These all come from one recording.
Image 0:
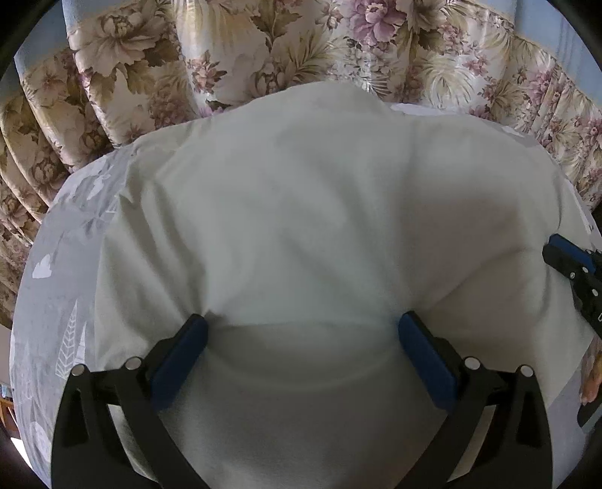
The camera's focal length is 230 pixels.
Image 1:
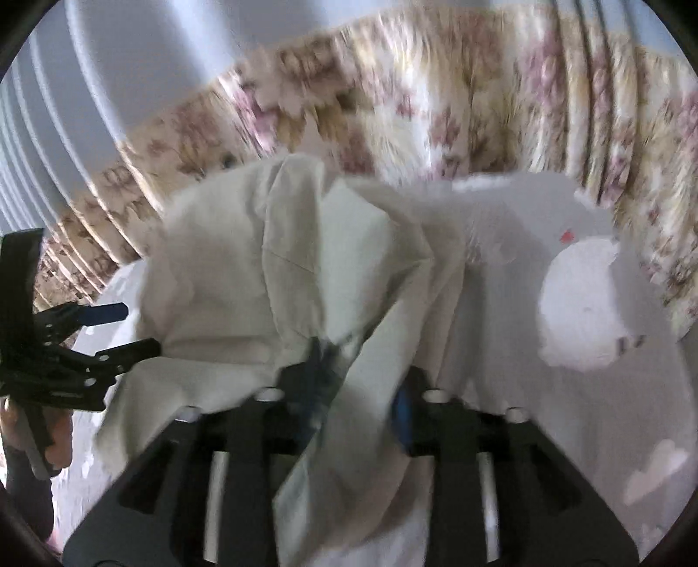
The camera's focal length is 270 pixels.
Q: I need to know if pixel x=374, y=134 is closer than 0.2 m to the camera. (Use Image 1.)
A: No
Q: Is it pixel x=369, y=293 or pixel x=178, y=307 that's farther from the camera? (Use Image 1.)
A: Pixel x=178, y=307
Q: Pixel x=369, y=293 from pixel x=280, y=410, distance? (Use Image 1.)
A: 0.069 m
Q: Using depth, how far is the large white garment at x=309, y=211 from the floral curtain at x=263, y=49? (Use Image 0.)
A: 0.305 m
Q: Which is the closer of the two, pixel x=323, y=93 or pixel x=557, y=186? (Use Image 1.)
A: Pixel x=557, y=186
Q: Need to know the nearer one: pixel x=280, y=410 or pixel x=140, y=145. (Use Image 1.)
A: Pixel x=280, y=410
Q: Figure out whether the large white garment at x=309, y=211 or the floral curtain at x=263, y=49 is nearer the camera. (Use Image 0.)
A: The large white garment
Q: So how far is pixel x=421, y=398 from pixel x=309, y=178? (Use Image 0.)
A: 0.117 m
